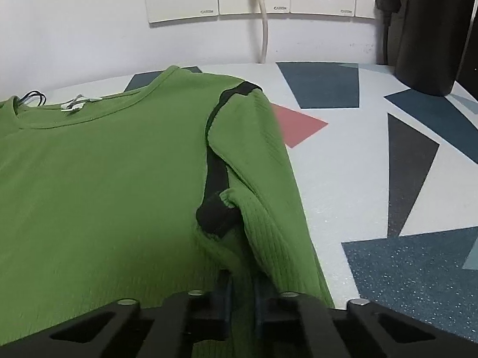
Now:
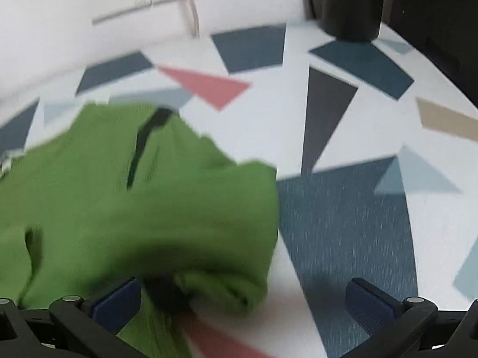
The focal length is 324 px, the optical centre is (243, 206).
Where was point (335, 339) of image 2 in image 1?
out of view
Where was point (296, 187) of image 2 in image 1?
[383, 250]
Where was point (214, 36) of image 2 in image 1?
[281, 65]
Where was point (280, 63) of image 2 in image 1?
[356, 105]
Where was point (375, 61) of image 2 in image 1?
[451, 117]
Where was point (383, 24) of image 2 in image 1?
[456, 79]
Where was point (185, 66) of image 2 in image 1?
hidden
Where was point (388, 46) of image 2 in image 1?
[462, 103]
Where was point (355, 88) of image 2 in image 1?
[436, 145]
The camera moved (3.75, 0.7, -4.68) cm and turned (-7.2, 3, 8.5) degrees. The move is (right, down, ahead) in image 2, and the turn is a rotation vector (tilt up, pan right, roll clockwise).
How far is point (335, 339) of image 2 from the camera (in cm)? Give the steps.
In image 1: out of view, so can't triangulate
Estimated depth ~ 17.0 cm
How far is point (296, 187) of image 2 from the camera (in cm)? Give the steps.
In image 1: (383, 250)
Lens distortion: too large to triangulate
Estimated depth ~ 23.5 cm
